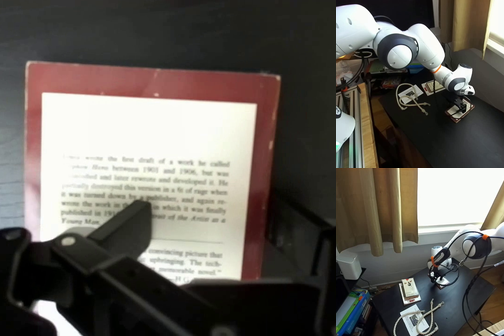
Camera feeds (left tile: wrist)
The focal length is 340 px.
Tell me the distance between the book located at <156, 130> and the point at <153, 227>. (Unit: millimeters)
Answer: 44 mm
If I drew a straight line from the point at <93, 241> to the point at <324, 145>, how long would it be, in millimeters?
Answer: 118 mm
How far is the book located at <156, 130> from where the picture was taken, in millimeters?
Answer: 149 mm
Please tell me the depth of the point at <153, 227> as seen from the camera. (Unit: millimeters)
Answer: 155 mm
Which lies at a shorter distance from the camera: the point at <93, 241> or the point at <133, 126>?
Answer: The point at <93, 241>
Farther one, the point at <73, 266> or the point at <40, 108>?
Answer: The point at <40, 108>
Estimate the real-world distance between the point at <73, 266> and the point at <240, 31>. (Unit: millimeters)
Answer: 124 mm
